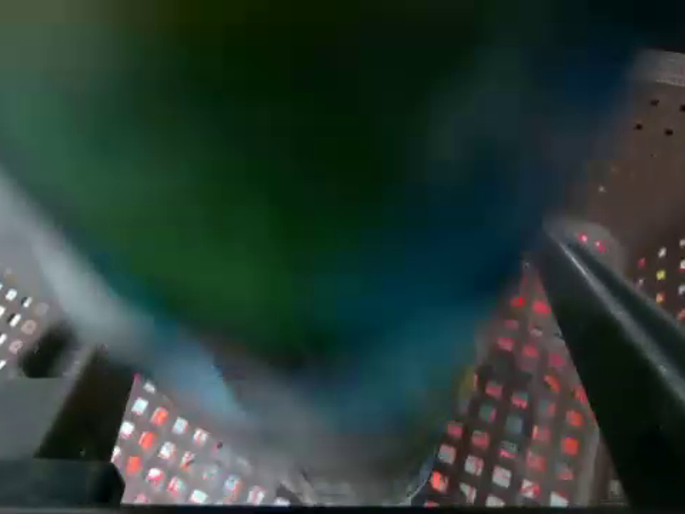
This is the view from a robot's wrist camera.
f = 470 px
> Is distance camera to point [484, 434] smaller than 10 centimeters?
no
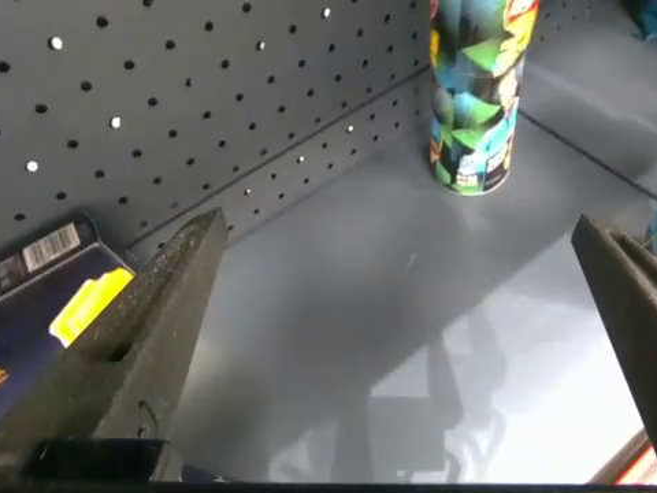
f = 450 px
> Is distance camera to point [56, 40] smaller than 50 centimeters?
yes
